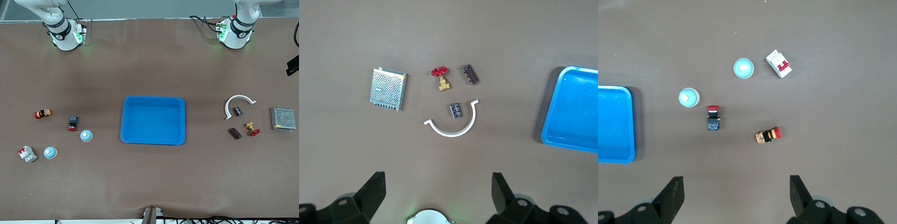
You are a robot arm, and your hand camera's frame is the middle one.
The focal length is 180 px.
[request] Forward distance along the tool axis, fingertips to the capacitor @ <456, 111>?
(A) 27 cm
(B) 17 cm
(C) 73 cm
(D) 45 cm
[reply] (D) 45 cm
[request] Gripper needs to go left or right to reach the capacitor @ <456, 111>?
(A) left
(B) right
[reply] (B) right
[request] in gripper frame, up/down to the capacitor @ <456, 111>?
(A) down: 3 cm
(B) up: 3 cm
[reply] (B) up: 3 cm
